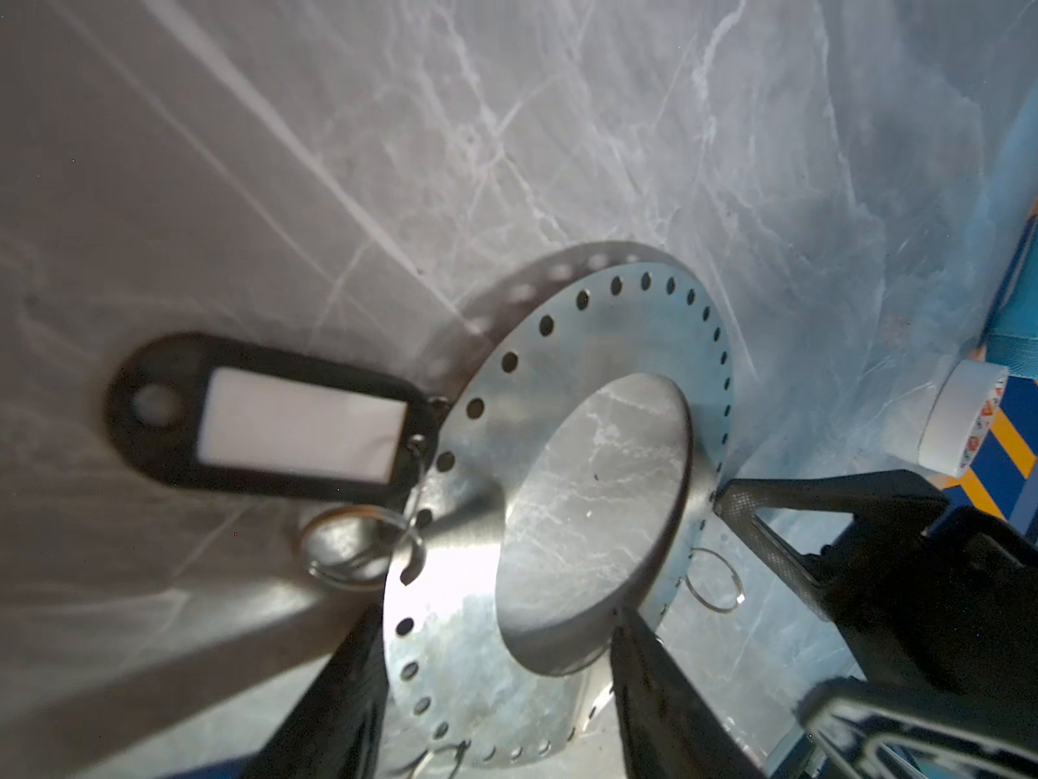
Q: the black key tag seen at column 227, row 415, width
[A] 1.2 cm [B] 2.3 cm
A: [B] 2.3 cm
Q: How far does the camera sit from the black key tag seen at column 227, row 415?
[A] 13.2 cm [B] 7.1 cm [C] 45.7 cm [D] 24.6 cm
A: [B] 7.1 cm
